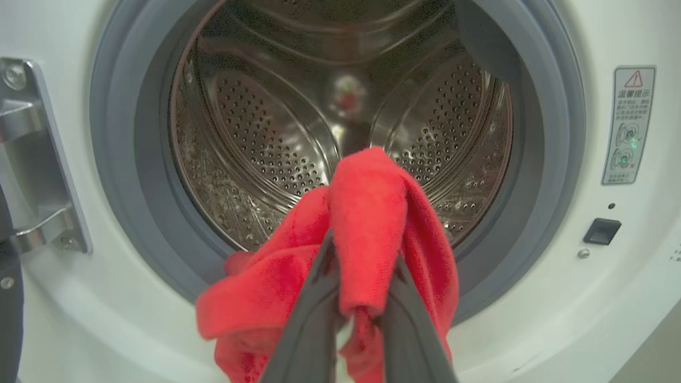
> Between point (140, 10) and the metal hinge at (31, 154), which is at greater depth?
the metal hinge at (31, 154)
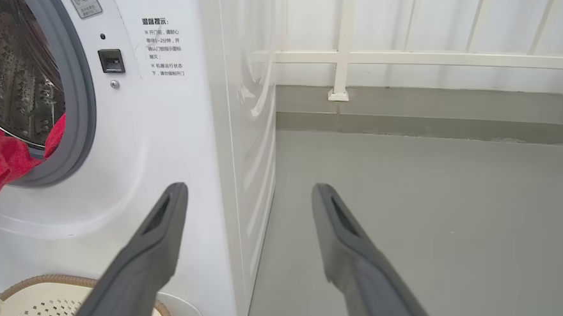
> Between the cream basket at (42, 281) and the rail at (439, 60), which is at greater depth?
the rail
